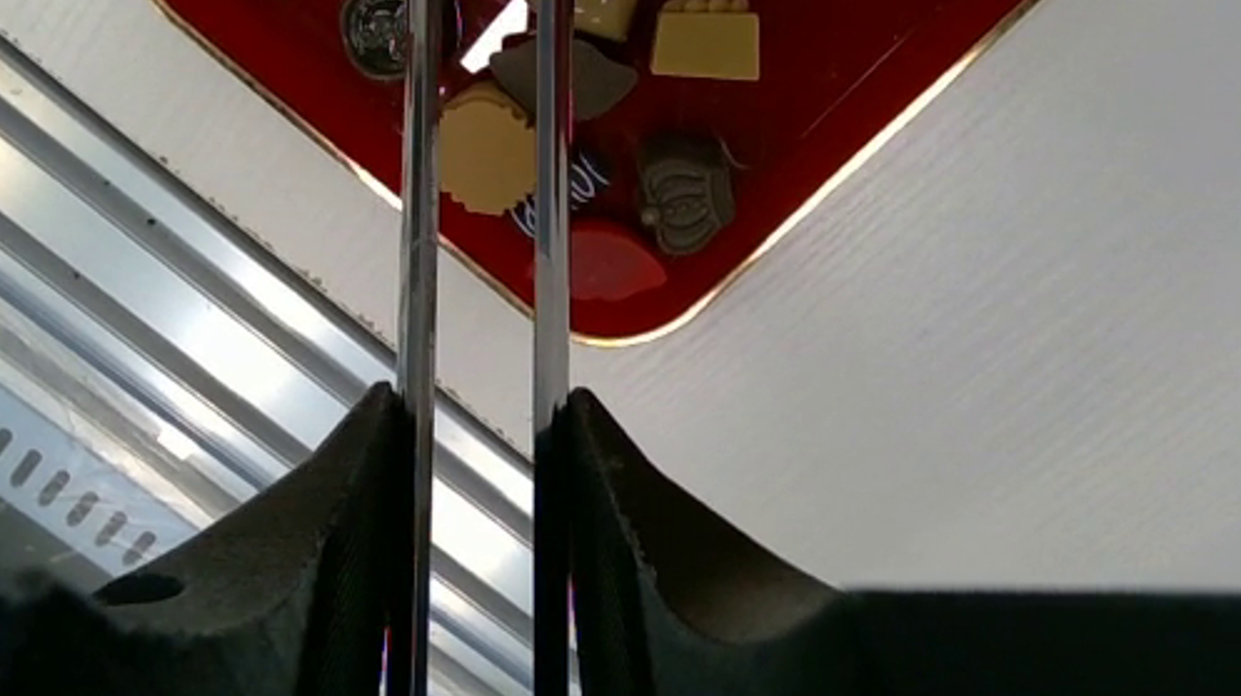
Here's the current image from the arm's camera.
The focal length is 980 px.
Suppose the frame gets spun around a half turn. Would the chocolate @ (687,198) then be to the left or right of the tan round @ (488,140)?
left
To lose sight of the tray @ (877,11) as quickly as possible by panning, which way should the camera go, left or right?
left
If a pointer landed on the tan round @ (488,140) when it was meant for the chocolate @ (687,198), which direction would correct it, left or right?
right
